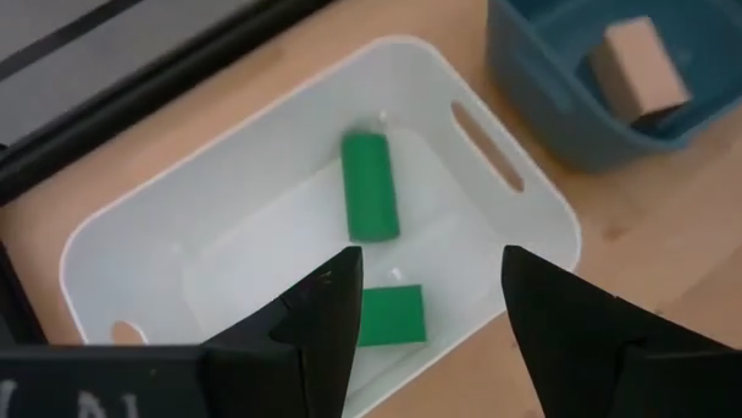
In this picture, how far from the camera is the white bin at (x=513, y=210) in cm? 20.9 cm.
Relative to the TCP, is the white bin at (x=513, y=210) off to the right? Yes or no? Yes.
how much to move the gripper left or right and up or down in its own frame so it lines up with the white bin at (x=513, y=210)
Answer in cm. 5.3 cm to the right, 2.0 cm down.
